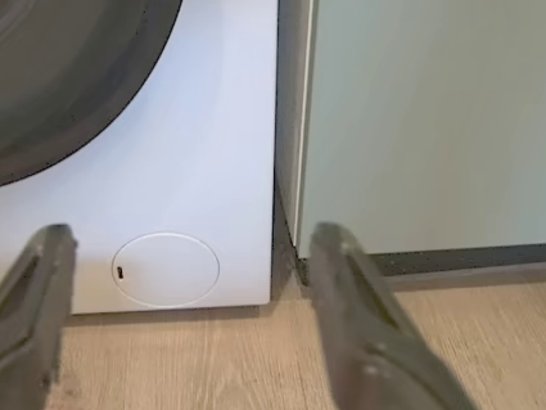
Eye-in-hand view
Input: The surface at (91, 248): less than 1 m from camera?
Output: Yes.
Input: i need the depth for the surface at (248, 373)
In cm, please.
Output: 67.9 cm.
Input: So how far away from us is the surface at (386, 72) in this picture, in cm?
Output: 57.1 cm.
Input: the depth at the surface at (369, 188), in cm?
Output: 65.3 cm.
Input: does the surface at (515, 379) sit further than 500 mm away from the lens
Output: Yes.
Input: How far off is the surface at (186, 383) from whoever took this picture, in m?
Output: 0.666 m.
